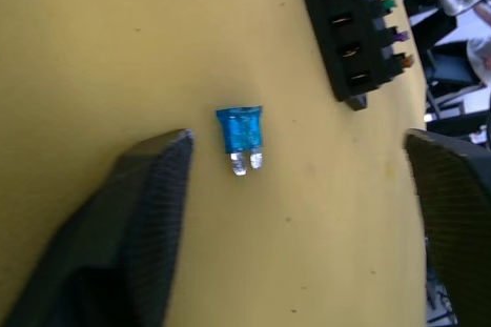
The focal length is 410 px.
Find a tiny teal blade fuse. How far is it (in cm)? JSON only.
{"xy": [239, 130], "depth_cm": 11.7}
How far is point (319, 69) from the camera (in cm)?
20.6
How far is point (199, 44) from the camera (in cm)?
12.2
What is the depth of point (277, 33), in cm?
17.5
